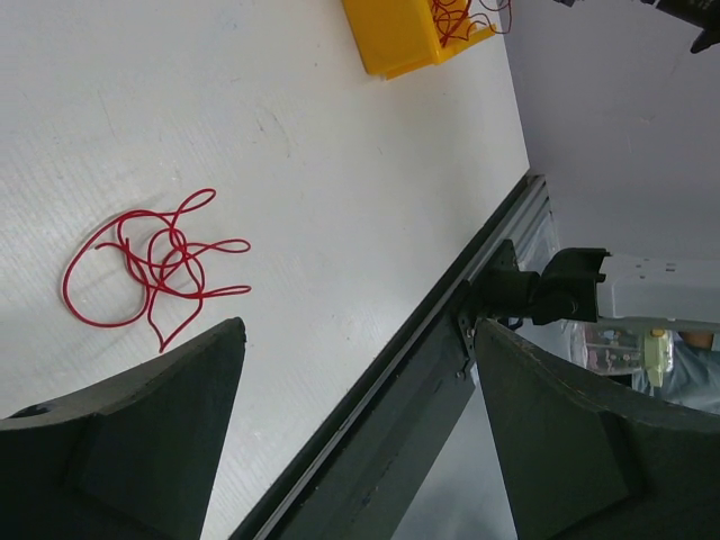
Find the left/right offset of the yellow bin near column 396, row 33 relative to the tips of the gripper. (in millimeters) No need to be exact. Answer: Just about 30 mm right.
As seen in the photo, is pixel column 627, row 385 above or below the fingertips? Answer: Pixel column 627, row 385 appears below the fingertips in the photo.
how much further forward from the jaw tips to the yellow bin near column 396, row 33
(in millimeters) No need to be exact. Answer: The yellow bin near column 396, row 33 is 313 mm ahead.
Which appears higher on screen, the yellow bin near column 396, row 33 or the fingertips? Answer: The yellow bin near column 396, row 33 is higher in the photo.
